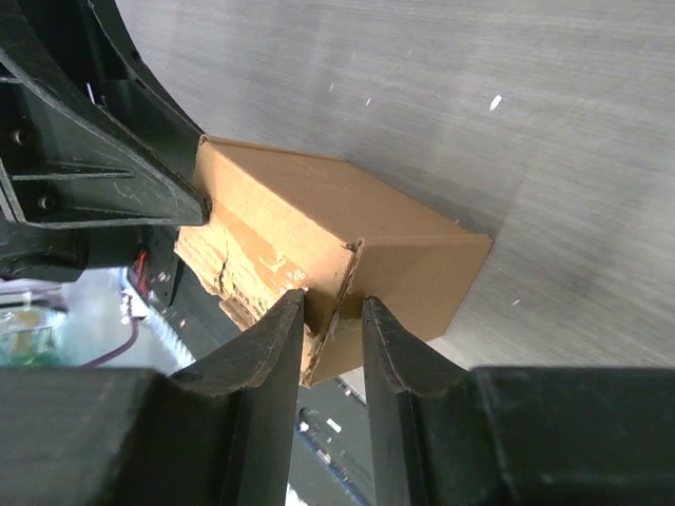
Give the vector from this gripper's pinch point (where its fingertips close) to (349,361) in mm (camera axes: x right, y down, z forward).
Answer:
(7, 26, 19)

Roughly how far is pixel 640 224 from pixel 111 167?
0.22 metres

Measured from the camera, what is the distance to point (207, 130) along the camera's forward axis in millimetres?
376

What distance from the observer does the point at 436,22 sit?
0.711 ft

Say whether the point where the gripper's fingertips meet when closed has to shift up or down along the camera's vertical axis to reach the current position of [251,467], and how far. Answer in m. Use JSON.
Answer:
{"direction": "down", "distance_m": 0.017}

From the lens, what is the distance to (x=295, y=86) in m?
0.29

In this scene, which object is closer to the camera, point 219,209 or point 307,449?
point 219,209

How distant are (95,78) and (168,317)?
29.2 cm

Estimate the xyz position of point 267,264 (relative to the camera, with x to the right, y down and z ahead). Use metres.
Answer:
(-0.029, 0.005, 0.165)

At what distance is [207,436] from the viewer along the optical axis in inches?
2.06

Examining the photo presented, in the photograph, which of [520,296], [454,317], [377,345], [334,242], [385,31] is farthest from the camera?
[385,31]

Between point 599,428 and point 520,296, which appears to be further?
point 520,296

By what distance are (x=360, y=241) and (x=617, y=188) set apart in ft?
0.37

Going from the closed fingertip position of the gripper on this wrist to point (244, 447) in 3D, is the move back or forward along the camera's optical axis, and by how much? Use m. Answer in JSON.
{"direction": "back", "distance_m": 0.091}

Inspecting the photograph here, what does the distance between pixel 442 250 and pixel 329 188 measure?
0.06m

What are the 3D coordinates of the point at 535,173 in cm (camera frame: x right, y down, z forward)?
(8.9, -3.6, 18.7)

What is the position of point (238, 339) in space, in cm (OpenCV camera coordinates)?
(-2.4, 2.1, 9.8)

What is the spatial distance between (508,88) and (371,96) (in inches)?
3.27

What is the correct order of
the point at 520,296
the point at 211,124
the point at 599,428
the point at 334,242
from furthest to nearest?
the point at 211,124, the point at 520,296, the point at 334,242, the point at 599,428

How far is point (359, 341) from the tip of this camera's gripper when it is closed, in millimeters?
26

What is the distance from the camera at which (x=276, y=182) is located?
0.17 metres

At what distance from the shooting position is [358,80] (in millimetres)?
254

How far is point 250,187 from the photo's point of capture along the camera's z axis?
0.17m

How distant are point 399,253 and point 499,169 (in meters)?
0.09

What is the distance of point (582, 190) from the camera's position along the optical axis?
0.17 metres

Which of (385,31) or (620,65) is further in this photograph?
(385,31)

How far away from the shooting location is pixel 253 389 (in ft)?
0.21
